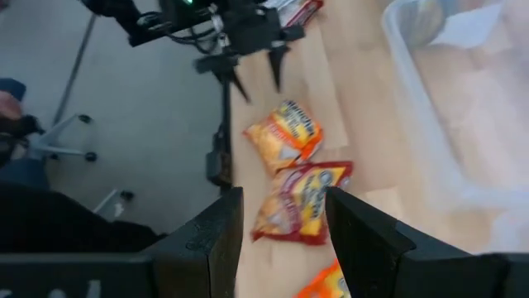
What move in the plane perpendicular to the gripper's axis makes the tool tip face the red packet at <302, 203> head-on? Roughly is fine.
right 4 centimeters, then down 13 centimeters
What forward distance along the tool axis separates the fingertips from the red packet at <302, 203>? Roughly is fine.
21 centimeters
